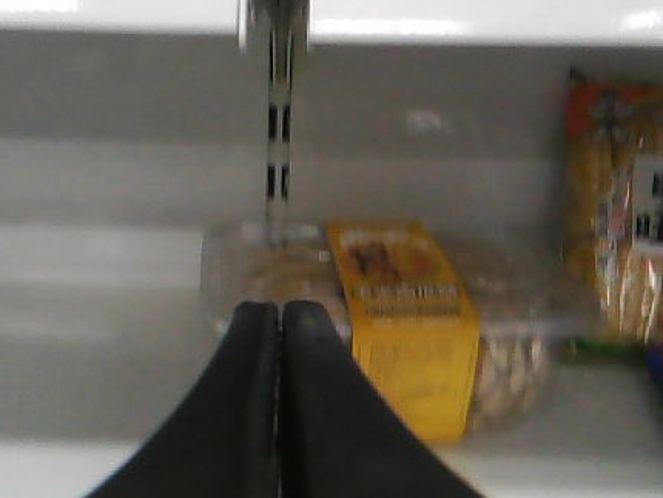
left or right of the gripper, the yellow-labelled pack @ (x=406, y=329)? right
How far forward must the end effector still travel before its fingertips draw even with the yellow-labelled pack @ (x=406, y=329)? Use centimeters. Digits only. 26.1
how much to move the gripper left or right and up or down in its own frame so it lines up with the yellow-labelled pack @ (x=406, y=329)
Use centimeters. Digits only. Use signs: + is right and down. [7.1, 16.5]
